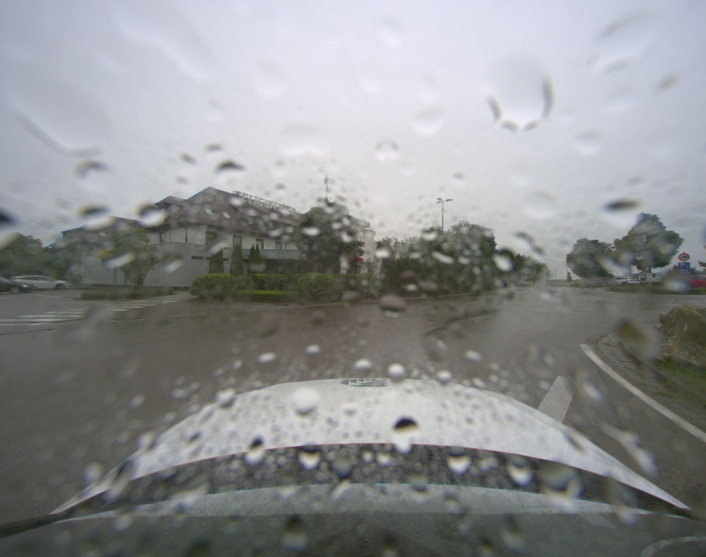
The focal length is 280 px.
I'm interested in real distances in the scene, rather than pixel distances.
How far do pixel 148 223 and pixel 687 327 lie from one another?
37149mm

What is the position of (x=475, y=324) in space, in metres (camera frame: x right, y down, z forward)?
(3.53, 1.30, 8.16)

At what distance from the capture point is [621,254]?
23966mm

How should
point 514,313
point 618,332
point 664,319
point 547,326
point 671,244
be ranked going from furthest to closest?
point 671,244 > point 514,313 > point 547,326 > point 618,332 > point 664,319

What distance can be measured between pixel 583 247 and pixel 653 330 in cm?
5647

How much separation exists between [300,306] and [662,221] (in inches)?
1161

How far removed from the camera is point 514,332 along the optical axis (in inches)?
277

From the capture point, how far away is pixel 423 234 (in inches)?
1170

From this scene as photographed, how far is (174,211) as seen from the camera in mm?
31676

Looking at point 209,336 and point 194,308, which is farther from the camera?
point 194,308

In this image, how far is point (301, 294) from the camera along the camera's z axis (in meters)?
16.7

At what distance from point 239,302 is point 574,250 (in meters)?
58.8

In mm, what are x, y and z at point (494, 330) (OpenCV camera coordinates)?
(3649, 1314, 7296)

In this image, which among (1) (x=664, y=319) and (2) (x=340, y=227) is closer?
(1) (x=664, y=319)

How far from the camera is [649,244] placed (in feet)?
71.8

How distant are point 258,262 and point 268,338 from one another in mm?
20847

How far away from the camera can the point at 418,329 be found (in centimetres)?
751

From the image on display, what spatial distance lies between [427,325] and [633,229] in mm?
27767

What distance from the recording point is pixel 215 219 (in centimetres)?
3117

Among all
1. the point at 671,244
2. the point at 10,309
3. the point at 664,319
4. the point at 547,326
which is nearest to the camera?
the point at 664,319

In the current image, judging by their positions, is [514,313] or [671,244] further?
[671,244]

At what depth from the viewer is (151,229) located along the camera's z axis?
3152cm

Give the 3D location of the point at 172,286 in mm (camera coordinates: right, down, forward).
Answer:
(-14189, 622, 22829)
